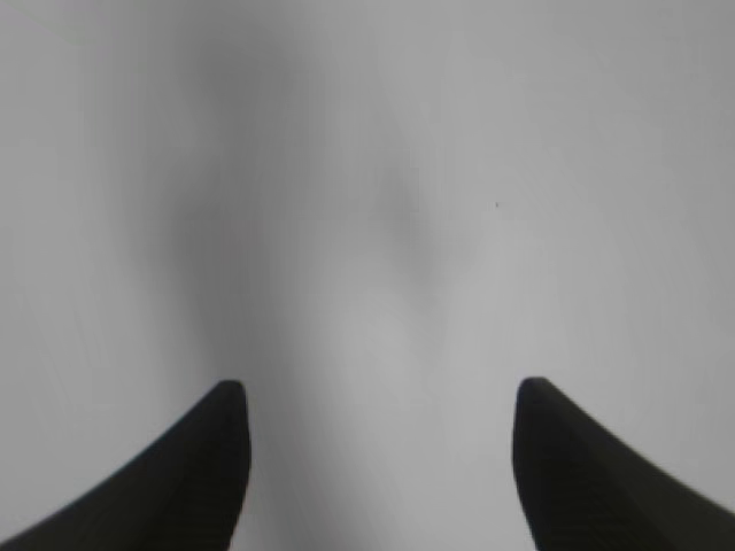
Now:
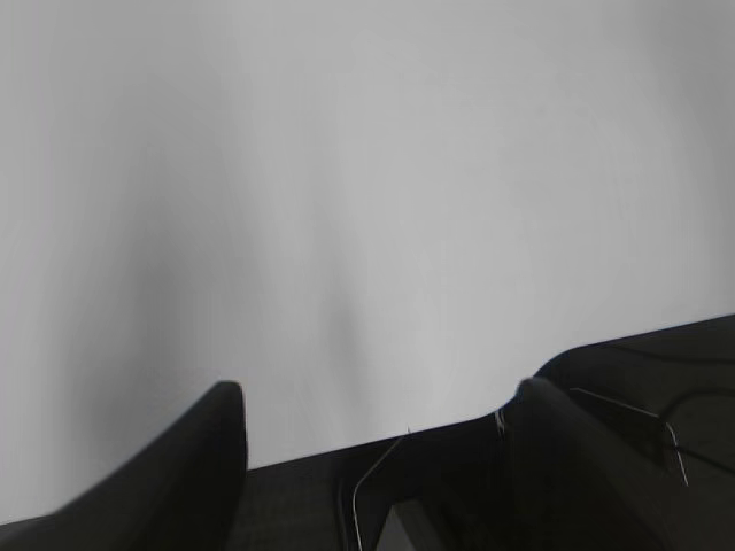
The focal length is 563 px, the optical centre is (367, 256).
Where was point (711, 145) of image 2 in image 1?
out of view
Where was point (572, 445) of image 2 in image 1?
on the gripper
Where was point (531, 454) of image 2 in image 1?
on the gripper
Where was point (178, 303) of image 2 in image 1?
out of view
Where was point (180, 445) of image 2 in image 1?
on the gripper
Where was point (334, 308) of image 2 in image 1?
out of view
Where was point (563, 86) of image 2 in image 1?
out of view
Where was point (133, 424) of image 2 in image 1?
out of view
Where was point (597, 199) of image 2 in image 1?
out of view
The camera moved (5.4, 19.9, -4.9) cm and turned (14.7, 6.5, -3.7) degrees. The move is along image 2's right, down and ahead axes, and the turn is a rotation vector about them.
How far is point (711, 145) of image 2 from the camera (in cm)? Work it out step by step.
Same point in image 1: out of view, so can't triangulate
Estimated depth ≈ 29.5 cm
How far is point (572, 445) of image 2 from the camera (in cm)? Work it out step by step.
Same point in image 1: it moves with the camera, so can't triangulate
Estimated depth ≈ 9.1 cm
